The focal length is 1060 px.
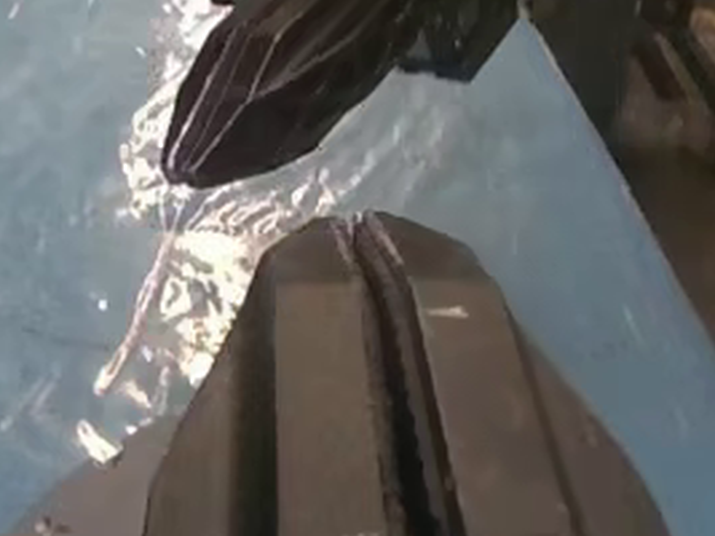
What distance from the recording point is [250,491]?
0.222ft

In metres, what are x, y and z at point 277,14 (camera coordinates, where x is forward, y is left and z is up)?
(0.205, 0.016, 0.050)

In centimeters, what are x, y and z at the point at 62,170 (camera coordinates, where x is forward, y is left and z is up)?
(37.7, 10.8, 3.6)

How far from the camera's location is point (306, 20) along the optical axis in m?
0.204

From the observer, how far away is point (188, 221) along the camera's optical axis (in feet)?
1.187

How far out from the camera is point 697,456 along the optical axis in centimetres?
30.5

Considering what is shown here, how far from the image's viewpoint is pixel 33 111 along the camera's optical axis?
1.337 feet

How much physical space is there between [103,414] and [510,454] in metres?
0.231

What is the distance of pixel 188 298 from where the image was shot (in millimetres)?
329

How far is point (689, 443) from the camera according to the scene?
30.8 cm

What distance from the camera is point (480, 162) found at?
1.363 feet

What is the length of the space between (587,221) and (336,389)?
1.088 ft

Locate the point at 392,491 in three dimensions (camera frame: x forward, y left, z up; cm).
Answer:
(6.9, -0.2, -1.4)

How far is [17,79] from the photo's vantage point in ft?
1.407

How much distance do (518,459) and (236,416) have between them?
1.8cm

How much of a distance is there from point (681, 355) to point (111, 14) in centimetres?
29.9
